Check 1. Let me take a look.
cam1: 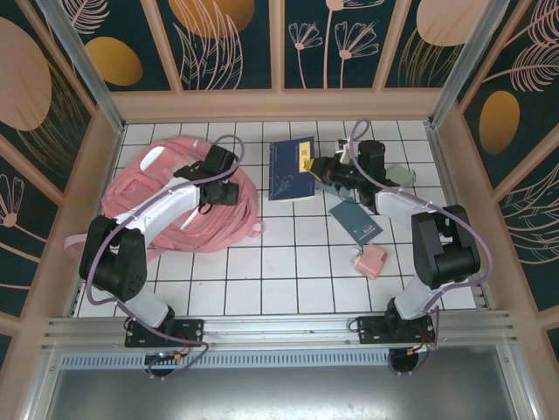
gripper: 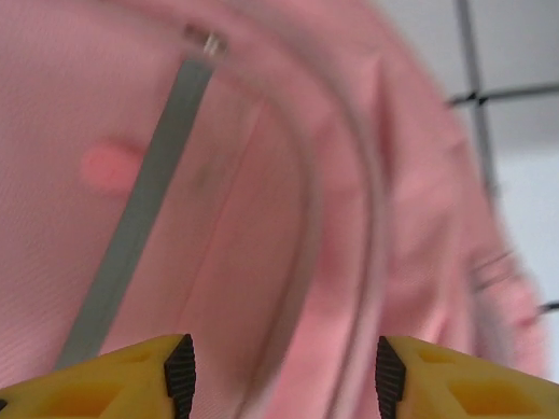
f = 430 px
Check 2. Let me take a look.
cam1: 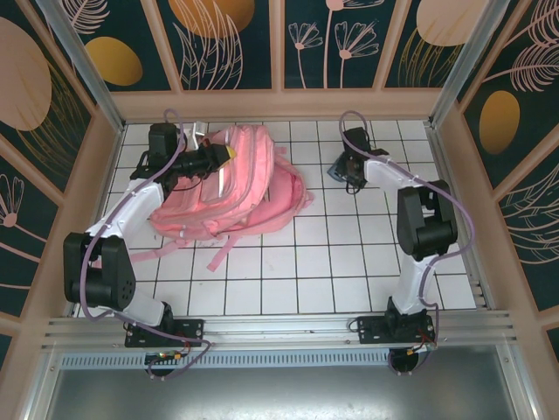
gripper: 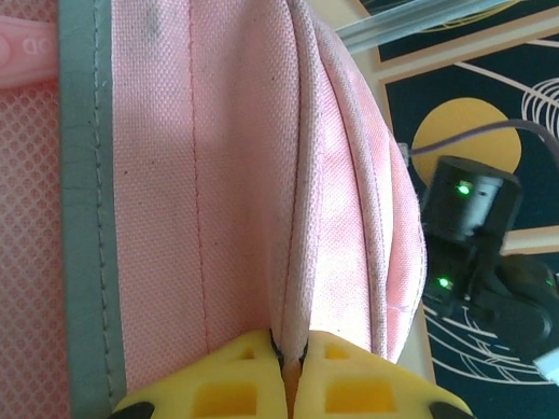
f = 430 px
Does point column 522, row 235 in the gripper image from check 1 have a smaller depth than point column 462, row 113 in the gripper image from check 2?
Yes.
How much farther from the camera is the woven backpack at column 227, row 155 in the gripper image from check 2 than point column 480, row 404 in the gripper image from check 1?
0.029 m.
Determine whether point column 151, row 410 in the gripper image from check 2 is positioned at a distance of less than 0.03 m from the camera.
No.
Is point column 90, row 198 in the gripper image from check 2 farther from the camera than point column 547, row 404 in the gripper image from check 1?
Yes.
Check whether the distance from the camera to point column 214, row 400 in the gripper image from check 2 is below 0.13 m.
Yes.
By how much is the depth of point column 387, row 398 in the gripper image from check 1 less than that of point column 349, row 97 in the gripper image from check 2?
0.027 m.
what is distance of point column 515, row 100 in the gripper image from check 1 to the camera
0.198 m.
